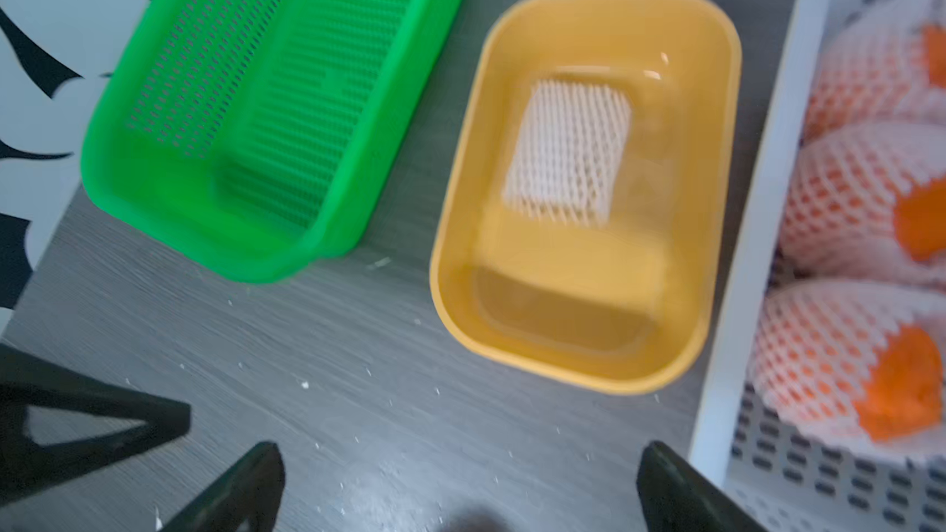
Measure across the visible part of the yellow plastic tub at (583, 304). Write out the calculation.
Actual size ≈ 16.2 cm
Edges: (453, 166), (725, 202)
Size in the image = √((725 − 453)² + (202 − 166)²) = 274 px
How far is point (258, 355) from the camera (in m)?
0.344
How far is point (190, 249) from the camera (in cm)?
26.2
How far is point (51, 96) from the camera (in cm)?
46.5
